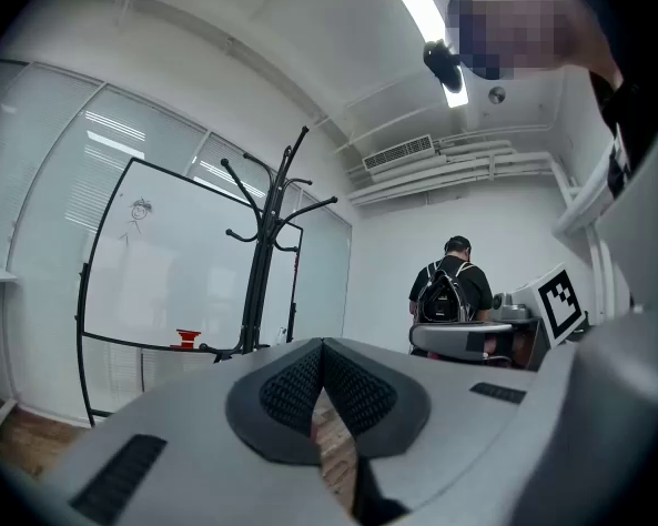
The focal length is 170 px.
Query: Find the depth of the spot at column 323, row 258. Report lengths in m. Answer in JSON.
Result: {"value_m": 2.049}
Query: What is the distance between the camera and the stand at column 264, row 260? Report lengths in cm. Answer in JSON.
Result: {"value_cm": 45.4}
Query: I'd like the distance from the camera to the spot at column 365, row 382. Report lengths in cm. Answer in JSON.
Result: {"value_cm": 6.8}
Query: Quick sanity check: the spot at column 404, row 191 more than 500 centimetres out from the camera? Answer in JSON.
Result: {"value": false}
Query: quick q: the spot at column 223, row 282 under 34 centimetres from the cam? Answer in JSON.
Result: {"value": false}
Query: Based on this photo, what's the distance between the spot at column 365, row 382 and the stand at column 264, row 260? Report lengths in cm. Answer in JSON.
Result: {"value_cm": 43.9}
